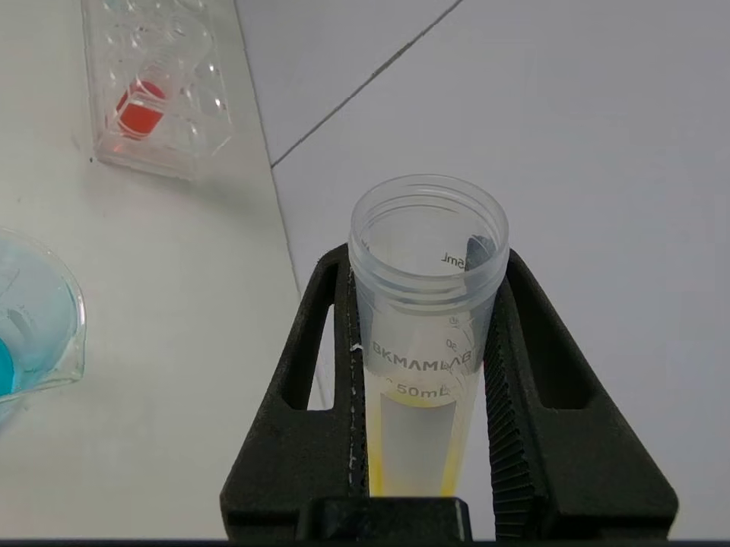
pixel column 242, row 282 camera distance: 0.442 m
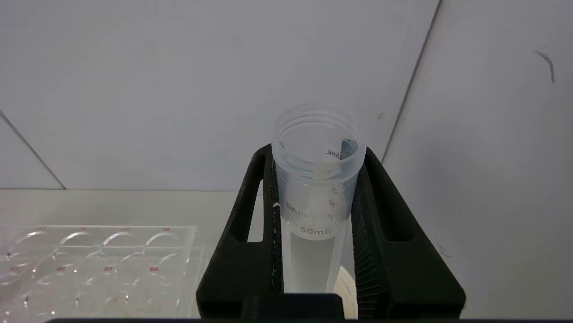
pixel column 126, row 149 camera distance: 0.326 m
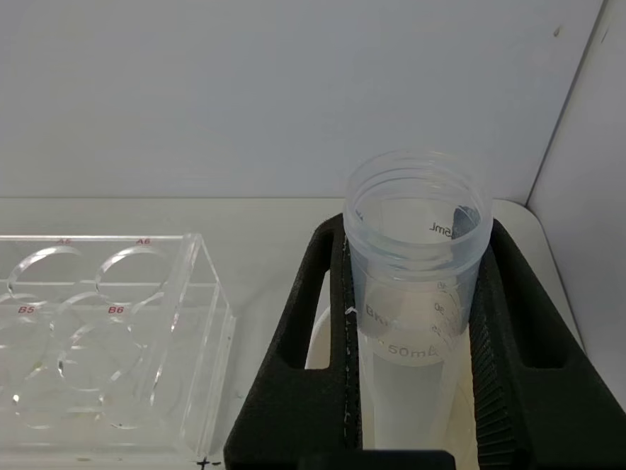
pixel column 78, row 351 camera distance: 0.202 m
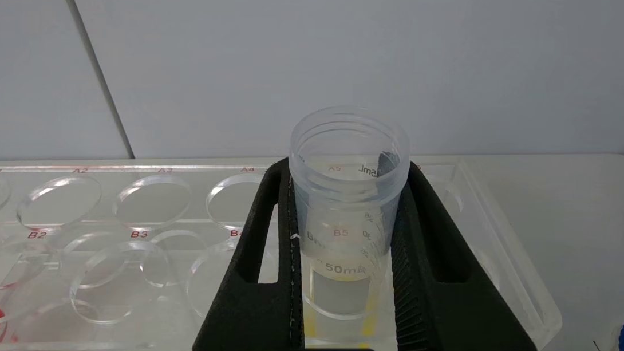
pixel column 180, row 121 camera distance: 0.265 m
